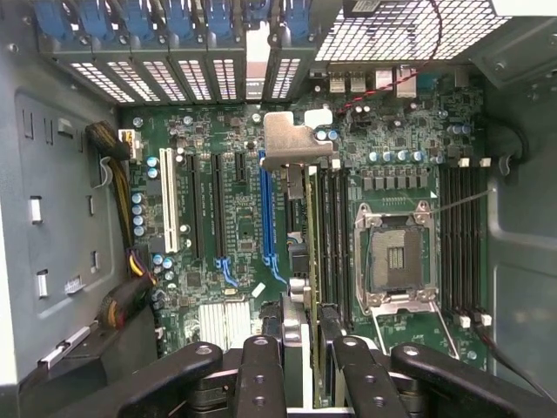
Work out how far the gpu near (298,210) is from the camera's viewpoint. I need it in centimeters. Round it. 30cm
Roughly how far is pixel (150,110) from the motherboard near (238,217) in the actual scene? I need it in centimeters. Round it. 12cm
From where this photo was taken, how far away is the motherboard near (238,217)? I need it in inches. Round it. 12in
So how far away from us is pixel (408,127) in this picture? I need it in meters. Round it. 0.31m
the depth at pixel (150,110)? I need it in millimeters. 288mm
